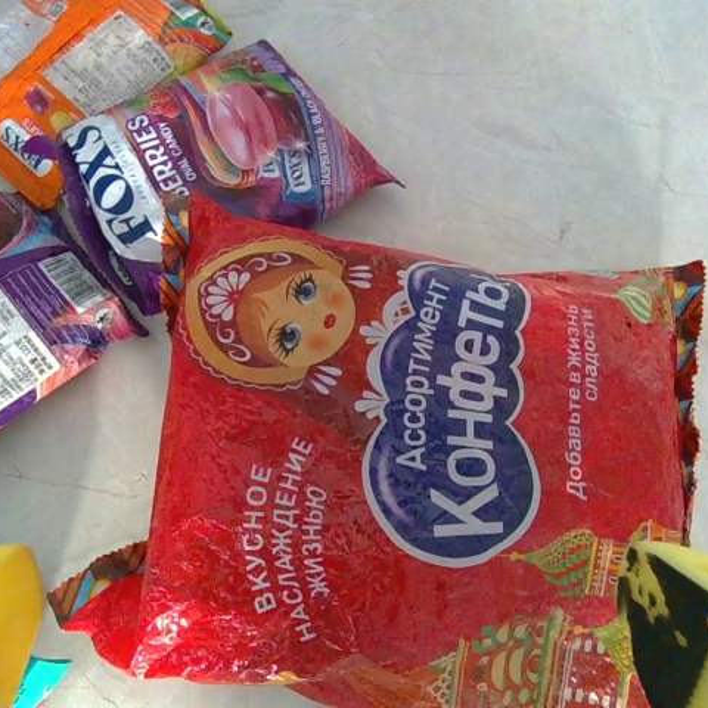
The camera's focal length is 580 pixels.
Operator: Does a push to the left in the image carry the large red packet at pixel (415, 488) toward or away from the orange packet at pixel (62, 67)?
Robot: Toward
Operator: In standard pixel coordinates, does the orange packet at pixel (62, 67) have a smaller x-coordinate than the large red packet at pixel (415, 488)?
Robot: Yes
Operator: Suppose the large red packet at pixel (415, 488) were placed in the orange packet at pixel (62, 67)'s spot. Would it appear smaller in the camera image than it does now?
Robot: Yes
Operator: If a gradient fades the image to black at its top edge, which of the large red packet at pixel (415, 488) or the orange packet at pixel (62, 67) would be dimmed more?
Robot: The orange packet
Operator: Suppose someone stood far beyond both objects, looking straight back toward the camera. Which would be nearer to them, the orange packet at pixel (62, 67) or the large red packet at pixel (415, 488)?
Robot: The orange packet
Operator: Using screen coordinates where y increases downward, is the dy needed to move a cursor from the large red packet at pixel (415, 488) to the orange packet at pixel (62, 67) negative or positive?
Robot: Negative
